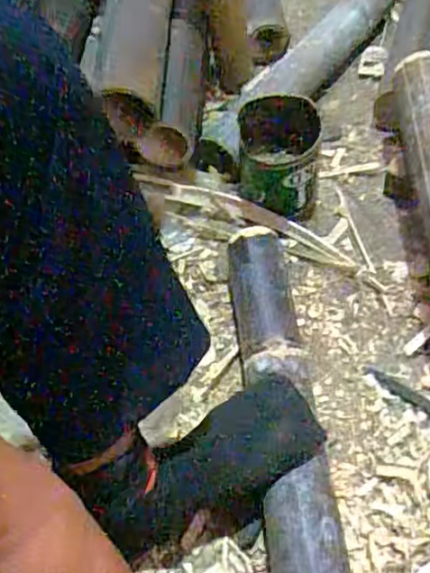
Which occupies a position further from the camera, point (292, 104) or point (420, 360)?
point (292, 104)

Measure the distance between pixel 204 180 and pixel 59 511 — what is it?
556mm

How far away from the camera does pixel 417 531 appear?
55.6 centimetres

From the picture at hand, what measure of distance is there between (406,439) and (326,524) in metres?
0.161

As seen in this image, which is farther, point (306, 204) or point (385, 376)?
point (306, 204)

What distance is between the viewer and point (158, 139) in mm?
782

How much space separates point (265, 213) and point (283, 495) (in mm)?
375

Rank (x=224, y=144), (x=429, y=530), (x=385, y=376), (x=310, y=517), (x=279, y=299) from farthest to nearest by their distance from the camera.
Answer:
(x=224, y=144) > (x=279, y=299) > (x=385, y=376) > (x=429, y=530) > (x=310, y=517)

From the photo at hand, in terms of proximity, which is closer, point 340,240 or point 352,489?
point 352,489

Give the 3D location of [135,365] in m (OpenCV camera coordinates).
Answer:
(-0.062, 0.063, 0.486)

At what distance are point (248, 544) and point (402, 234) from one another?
15.87 inches

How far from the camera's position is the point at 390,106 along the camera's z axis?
2.658 ft

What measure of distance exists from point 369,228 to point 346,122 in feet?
0.597

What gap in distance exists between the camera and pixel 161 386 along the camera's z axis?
0.494 meters

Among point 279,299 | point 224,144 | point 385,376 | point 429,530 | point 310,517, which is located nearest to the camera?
point 310,517

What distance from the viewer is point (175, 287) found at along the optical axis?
0.460m

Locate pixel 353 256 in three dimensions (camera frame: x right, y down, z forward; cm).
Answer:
(17.0, -3.7, 73.9)

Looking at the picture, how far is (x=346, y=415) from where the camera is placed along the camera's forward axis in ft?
2.079

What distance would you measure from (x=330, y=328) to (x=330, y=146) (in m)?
0.280

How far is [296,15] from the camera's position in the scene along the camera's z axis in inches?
51.15

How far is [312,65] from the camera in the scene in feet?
2.962

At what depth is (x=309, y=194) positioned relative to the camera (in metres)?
0.777

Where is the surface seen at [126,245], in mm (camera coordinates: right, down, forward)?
(-61, -28, 435)
